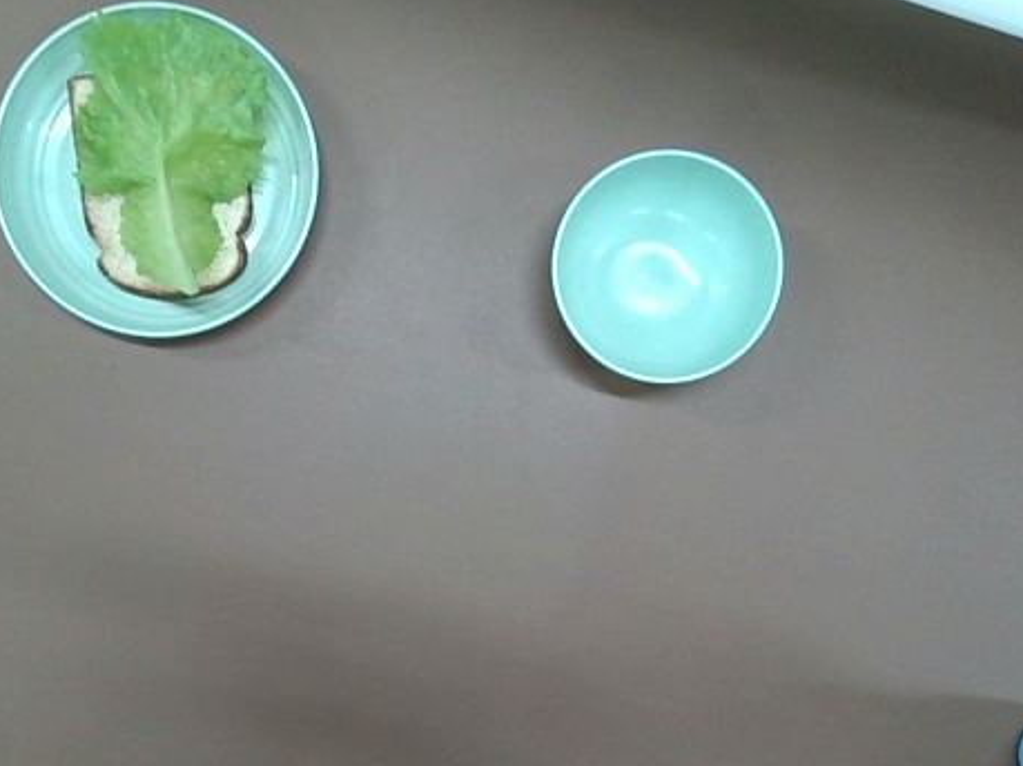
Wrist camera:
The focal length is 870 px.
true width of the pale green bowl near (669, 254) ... 13.4 cm.
